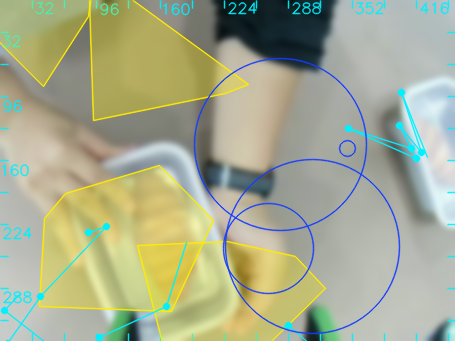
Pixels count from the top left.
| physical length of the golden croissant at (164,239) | 14.6 centimeters |
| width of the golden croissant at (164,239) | 6.1 centimeters |
